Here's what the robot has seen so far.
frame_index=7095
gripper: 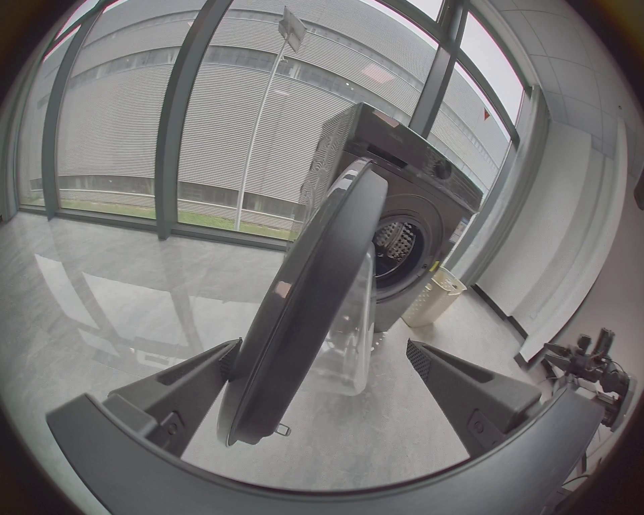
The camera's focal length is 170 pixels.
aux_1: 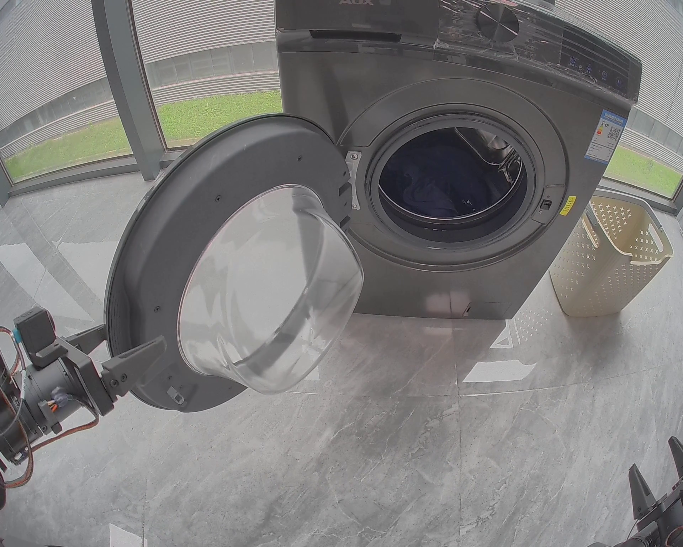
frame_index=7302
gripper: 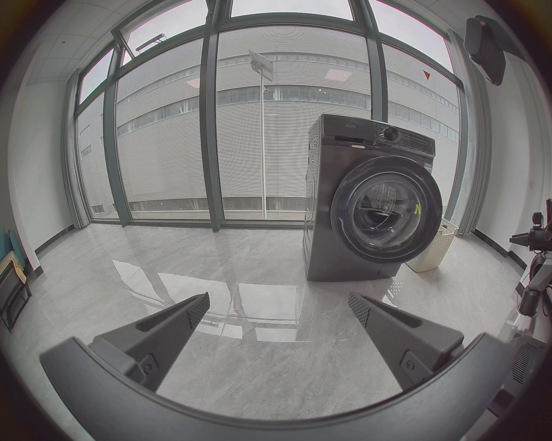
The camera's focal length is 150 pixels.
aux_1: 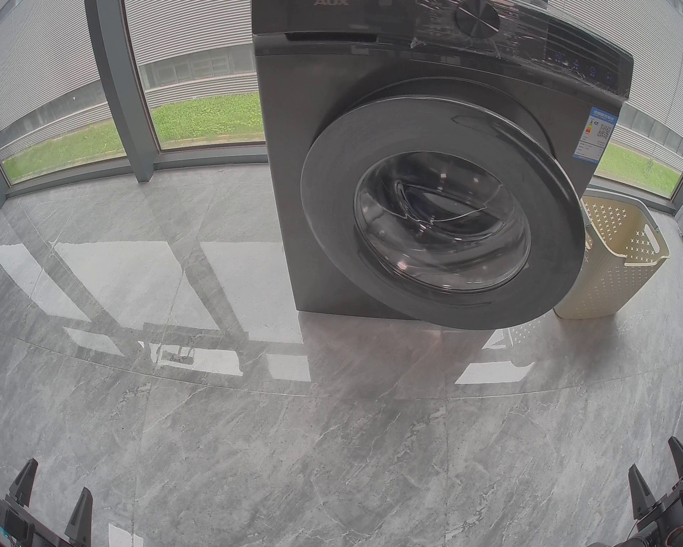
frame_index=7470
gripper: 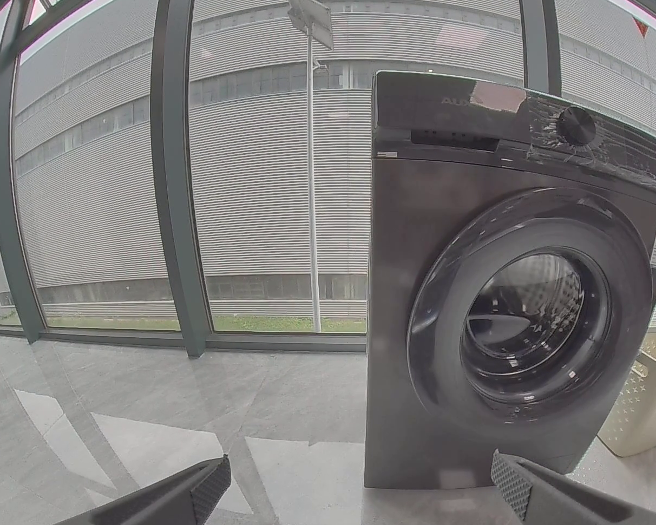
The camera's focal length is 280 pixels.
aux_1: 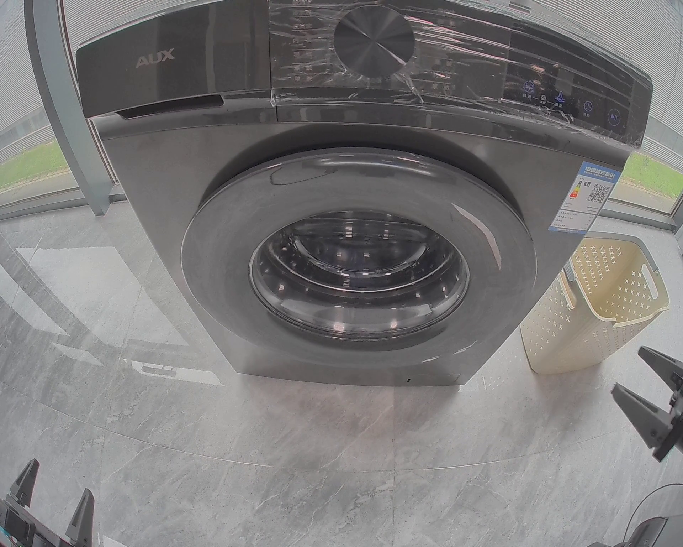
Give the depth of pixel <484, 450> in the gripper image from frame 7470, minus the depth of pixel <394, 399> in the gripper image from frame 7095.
-121mm
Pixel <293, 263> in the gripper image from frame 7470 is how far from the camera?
1224mm
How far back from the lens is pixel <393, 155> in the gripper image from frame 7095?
360mm
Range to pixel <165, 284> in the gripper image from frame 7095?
664mm
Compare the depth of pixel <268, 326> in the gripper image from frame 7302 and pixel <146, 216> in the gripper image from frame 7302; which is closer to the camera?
pixel <268, 326> in the gripper image from frame 7302
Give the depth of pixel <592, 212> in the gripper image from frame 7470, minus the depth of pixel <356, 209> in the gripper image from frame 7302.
-283mm
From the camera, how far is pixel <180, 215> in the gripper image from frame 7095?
996mm
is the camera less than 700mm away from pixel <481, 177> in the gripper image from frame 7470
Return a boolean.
true
